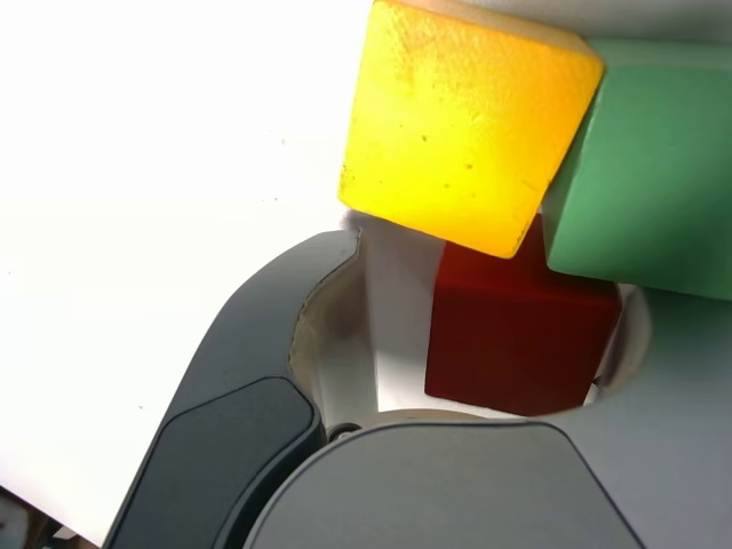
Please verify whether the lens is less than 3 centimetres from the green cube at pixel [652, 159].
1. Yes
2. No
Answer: 2. No
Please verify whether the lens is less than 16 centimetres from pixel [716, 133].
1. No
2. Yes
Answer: 2. Yes
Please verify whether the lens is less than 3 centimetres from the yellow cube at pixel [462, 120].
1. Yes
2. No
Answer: 2. No
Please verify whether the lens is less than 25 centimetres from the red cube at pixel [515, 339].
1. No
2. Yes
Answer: 2. Yes
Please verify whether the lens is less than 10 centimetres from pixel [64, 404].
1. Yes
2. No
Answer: 2. No
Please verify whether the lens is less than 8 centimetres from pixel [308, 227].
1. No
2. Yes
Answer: 1. No
